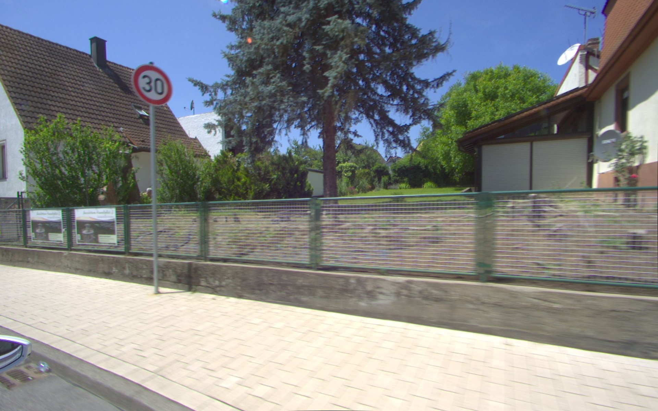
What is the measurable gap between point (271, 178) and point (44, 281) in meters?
9.59

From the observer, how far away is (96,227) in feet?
21.9

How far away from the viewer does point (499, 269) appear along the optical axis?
3.66 metres

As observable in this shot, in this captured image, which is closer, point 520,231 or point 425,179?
point 520,231

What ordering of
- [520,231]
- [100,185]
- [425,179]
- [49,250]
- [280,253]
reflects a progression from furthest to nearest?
[425,179] → [100,185] → [49,250] → [280,253] → [520,231]

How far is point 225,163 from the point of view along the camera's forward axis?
14717 millimetres

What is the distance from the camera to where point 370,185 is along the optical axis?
36.1 m

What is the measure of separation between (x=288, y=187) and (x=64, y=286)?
10092 millimetres

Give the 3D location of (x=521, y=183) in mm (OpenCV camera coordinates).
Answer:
(8048, -1140, 14106)

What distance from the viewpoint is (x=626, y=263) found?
3063mm

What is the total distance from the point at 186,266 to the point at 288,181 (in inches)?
401

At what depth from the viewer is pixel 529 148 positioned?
550 inches

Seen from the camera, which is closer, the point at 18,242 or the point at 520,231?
the point at 520,231

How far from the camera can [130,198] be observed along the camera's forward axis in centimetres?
1150

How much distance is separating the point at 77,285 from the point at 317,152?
37.3 meters

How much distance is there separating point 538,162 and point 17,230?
1738 cm

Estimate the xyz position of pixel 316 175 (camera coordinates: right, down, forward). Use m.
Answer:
(-0.94, -2.61, 25.01)

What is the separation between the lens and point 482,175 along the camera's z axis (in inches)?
582

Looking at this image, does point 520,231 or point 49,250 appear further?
point 49,250

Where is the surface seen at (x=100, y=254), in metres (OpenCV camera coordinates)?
(-4.52, 0.82, 6.63)

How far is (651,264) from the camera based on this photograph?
3.26 meters

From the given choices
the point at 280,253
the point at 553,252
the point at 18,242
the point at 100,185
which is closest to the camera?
the point at 553,252

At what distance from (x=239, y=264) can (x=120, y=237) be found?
10.9 feet
